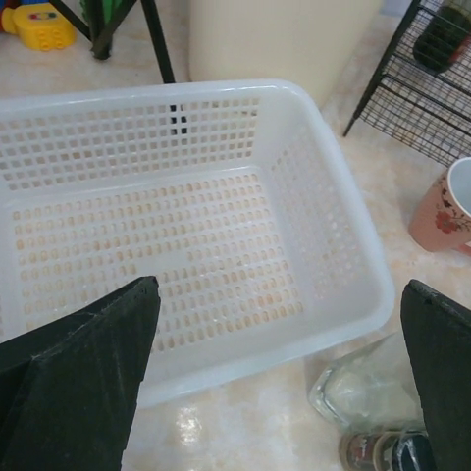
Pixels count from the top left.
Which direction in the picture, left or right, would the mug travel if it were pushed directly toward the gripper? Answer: Left
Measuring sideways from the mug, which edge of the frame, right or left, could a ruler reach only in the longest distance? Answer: Left
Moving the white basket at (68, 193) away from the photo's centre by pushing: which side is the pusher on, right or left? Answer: Right
